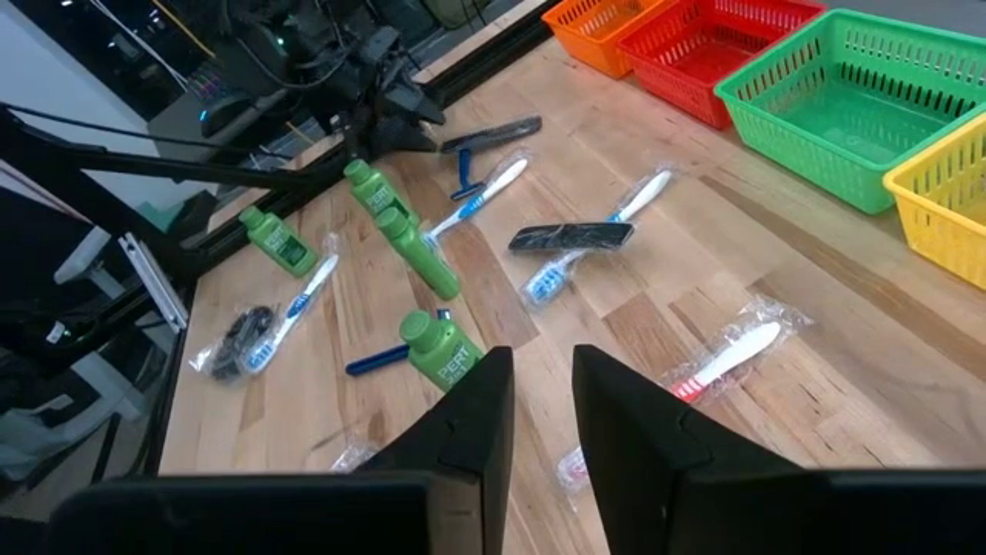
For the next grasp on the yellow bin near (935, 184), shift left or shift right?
Right
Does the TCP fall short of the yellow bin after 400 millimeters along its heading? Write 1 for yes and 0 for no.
0
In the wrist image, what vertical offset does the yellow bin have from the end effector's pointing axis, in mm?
Up: 8 millimeters
